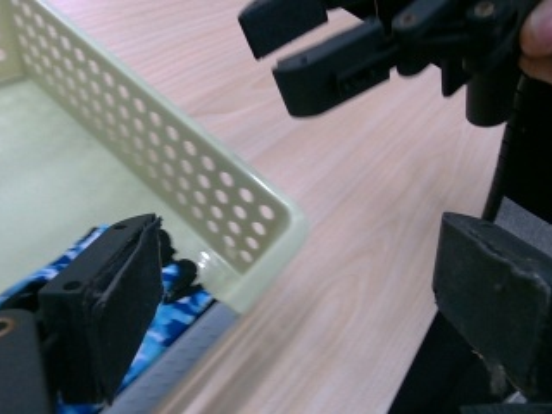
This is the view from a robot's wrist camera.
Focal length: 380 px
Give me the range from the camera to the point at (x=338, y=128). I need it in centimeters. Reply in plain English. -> Looking through the camera, the point at (x=338, y=128) is about 38.5 cm away.
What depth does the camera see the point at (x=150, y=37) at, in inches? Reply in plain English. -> The point at (x=150, y=37) is at a depth of 15.5 in.
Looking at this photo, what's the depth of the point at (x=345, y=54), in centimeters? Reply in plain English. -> In this image, the depth of the point at (x=345, y=54) is roughly 13.2 cm.
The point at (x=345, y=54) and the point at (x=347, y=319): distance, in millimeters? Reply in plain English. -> Between the point at (x=345, y=54) and the point at (x=347, y=319), the distance is 184 mm.
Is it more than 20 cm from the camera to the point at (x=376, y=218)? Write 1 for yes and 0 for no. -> 1
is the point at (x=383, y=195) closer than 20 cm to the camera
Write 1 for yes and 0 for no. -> 0
